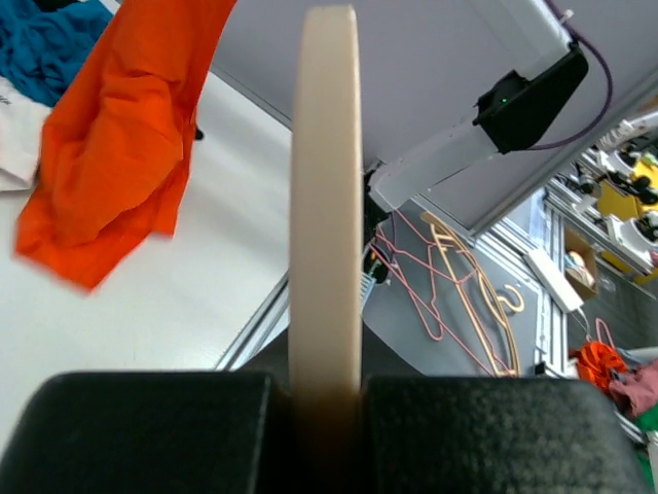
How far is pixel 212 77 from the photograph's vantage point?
2.840 feet

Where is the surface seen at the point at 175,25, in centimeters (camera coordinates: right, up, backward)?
(-18.9, 27.0, -47.7)

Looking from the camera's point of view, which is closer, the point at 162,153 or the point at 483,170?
the point at 162,153

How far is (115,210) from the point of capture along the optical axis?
50.8 centimetres

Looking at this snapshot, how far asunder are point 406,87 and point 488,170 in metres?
0.25

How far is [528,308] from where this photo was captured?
907 mm

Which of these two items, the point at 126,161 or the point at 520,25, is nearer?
the point at 520,25

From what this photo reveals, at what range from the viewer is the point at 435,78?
796 mm

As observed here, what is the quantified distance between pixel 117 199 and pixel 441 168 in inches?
16.81

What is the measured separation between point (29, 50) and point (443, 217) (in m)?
0.81

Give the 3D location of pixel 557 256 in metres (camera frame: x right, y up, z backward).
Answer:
(0.639, -0.019, -1.131)

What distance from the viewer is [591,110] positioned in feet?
2.37

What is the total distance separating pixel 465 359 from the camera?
28.86 inches

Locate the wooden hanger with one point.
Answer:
(325, 205)

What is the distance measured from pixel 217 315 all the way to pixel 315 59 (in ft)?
1.80

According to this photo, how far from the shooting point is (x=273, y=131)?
0.86 meters

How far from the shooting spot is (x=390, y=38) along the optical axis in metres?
0.78

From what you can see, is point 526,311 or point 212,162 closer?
point 212,162
